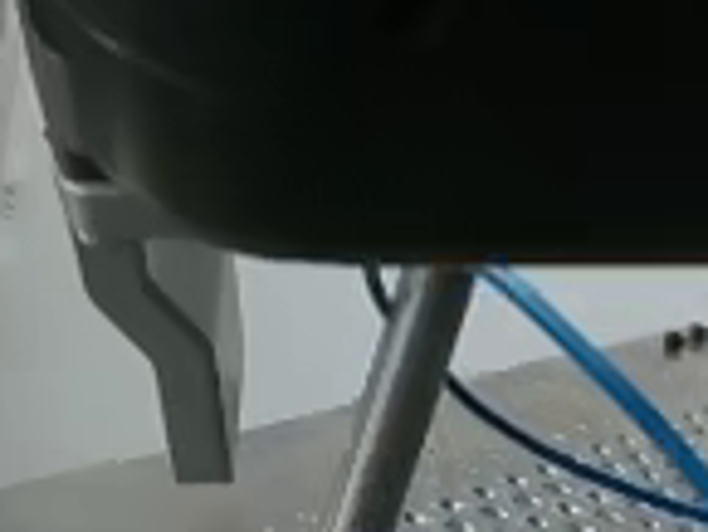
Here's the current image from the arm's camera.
The distance between the lens and pixel (686, 407) is 59.3 centimeters.
As the crow flies, pixel (192, 422) to pixel (695, 441) is 42.4 centimeters.
Of pixel (534, 485) and pixel (192, 422), the shallower in depth is pixel (192, 422).
The z-distance from the camera to pixel (65, 241) is 162.9 centimeters.
From the viewpoint of this photo, pixel (695, 441) is 55.7 centimeters away.
